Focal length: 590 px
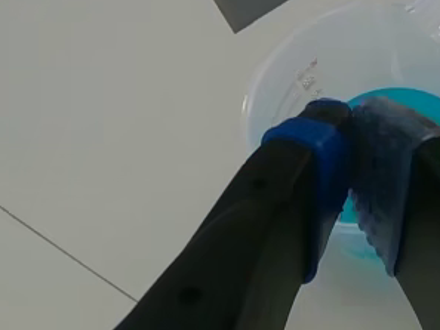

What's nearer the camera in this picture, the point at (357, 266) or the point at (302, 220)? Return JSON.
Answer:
{"result": "point at (302, 220)"}
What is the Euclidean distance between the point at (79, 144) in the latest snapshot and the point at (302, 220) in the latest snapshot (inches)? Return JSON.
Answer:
{"result_in": 11.6}
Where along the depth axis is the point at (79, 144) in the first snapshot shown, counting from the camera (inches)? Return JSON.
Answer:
{"result_in": 15.0}
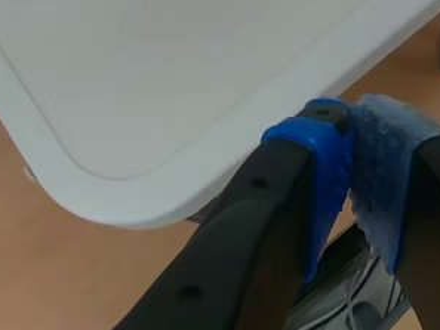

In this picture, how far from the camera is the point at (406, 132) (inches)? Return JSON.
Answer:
{"result_in": 4.3}
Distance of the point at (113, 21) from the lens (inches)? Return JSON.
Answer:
{"result_in": 12.9}
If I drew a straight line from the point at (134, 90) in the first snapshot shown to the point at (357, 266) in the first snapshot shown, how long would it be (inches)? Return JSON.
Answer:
{"result_in": 7.3}
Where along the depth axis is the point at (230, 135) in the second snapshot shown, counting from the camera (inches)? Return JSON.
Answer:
{"result_in": 11.7}
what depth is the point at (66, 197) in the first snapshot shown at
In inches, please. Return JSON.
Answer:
{"result_in": 14.4}
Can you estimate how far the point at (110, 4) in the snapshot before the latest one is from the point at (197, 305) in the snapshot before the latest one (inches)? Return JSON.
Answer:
{"result_in": 15.0}
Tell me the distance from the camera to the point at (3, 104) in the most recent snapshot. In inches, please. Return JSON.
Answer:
{"result_in": 13.1}
